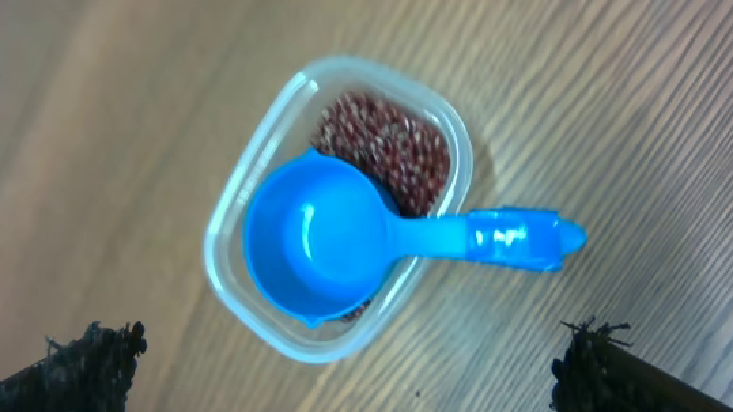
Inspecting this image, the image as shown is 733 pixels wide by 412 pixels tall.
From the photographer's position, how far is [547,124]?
278mm

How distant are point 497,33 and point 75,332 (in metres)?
0.421

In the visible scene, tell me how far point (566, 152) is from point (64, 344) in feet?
1.431

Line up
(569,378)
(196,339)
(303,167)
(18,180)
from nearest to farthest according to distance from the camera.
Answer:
(569,378) → (303,167) → (196,339) → (18,180)

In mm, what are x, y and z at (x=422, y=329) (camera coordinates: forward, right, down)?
(295, 37, 82)

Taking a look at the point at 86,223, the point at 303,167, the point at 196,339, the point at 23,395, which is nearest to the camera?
the point at 23,395

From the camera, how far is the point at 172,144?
0.360 meters

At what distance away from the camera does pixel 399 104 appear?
9.38 inches

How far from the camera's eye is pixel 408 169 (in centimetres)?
25.9

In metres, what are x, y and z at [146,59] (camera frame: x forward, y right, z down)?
(0.372, -0.192, -0.128)

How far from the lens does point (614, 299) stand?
26.5 centimetres

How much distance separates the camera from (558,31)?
27.8cm

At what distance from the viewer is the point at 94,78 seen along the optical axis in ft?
1.274

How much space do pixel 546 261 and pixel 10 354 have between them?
1.561 ft

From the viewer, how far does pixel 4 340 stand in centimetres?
40.6

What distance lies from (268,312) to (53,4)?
0.350 m

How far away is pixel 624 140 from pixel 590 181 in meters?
0.031

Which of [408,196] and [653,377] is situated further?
[408,196]

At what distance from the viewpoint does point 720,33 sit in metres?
0.254

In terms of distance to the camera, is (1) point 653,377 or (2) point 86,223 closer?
(1) point 653,377

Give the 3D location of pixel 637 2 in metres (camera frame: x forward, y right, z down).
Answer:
(0.266, 0.164, -0.124)

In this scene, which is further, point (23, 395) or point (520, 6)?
point (520, 6)

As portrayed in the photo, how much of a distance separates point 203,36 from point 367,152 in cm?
19.5
